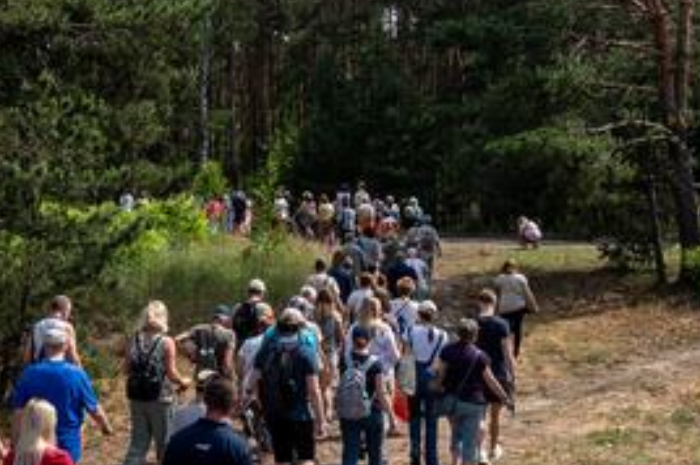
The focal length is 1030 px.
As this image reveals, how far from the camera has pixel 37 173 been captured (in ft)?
40.0

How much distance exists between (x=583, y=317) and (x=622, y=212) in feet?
12.7

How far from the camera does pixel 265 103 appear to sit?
57355mm

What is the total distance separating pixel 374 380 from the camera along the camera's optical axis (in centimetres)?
1040

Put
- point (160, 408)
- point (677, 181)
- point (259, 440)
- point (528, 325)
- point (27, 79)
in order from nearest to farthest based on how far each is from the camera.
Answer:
1. point (160, 408)
2. point (259, 440)
3. point (27, 79)
4. point (528, 325)
5. point (677, 181)

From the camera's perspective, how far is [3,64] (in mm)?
15930

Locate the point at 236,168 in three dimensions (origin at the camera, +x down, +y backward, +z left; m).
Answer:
(-3.36, -53.10, 5.98)

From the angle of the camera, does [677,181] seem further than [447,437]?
Yes

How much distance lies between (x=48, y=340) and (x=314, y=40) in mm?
45328

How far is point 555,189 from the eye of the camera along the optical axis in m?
23.2

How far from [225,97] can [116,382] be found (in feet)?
143

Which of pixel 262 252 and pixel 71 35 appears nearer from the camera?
pixel 71 35

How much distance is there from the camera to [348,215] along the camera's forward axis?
1013 inches

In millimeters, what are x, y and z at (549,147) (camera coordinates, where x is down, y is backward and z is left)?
(-1793, -21879, -4070)

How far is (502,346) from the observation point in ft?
35.3

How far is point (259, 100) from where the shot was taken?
57.7 m

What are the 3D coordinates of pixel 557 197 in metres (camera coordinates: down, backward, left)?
(-0.82, -23.52, -4.52)

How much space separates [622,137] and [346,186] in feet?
68.3

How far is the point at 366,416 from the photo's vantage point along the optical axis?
10285mm

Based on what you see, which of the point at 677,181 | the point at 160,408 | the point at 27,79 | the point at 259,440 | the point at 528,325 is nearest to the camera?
the point at 160,408

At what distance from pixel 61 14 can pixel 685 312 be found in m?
13.7

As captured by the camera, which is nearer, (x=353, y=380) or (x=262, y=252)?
(x=353, y=380)

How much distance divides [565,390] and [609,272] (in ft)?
33.8
